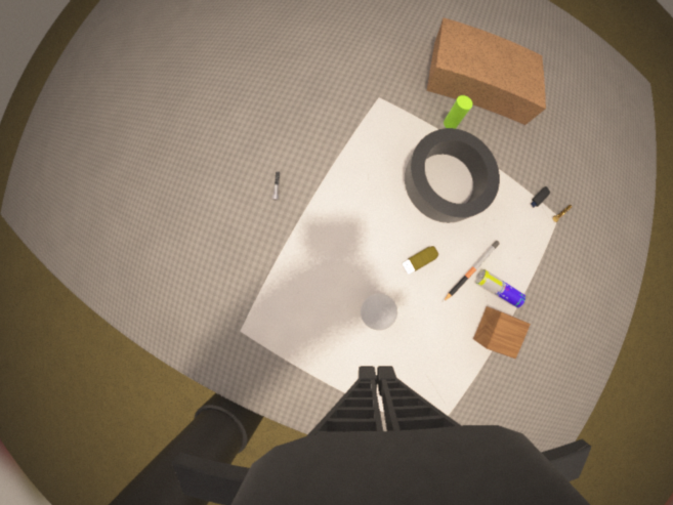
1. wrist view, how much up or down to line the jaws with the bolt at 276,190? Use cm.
up by 15.0
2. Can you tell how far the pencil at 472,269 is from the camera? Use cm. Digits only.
34.0
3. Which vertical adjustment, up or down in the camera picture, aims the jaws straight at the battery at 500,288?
up
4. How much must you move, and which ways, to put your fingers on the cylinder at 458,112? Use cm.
right by 10.9, then up by 24.0, then forward by 15.1
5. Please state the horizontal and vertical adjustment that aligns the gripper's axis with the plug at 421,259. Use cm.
right by 6.6, then up by 6.3
